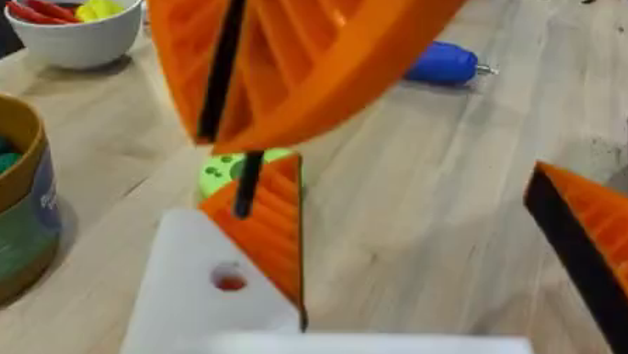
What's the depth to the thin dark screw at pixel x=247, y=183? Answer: 4.9 inches.
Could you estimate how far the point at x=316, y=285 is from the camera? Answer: 14.2 inches.
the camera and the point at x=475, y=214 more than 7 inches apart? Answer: Yes.
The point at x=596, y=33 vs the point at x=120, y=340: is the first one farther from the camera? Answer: Yes.
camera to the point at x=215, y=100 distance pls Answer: 5.4 inches.
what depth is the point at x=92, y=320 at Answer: 13.1 inches.
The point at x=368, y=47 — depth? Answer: 4.0 inches.
